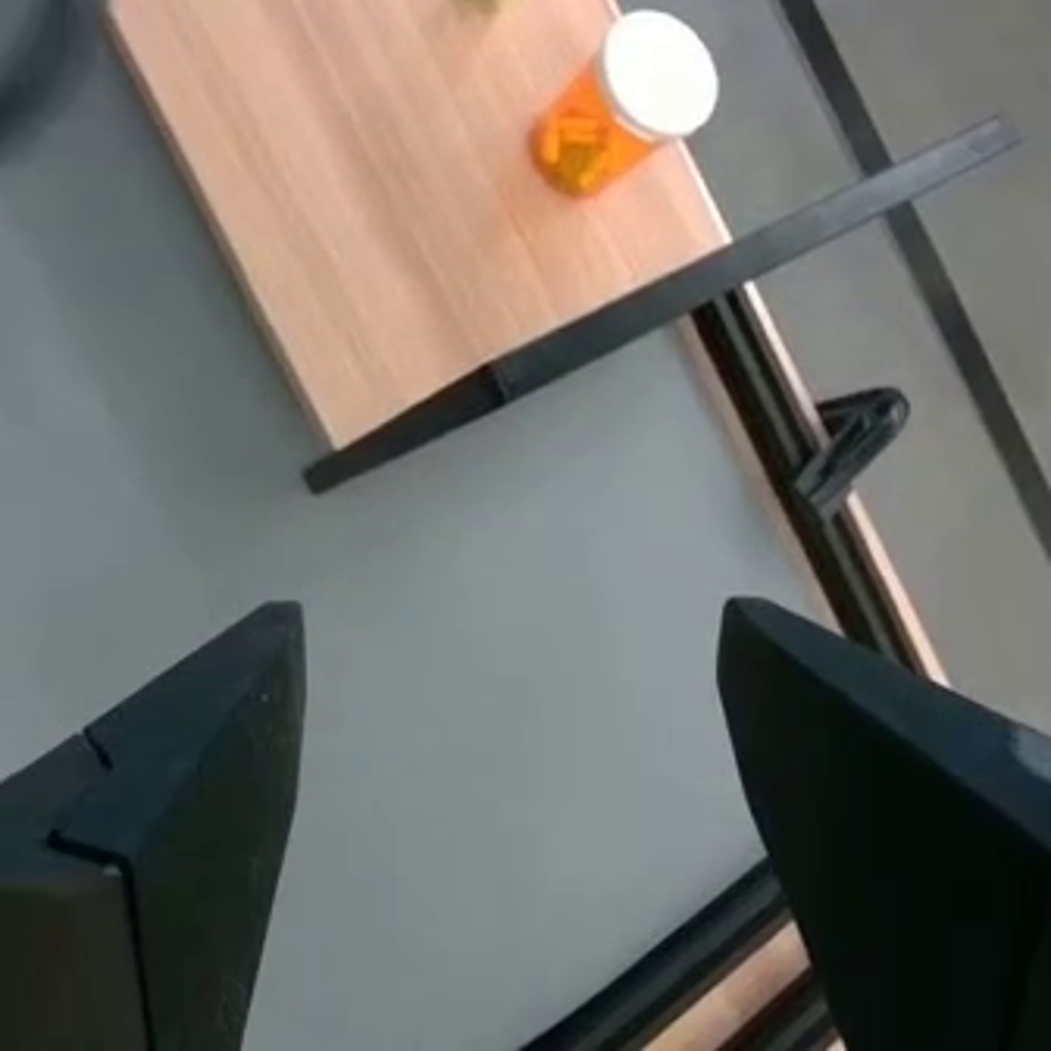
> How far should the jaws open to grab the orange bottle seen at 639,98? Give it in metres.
0.036 m
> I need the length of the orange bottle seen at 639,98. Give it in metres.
0.074 m
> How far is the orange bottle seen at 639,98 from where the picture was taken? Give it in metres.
0.344 m
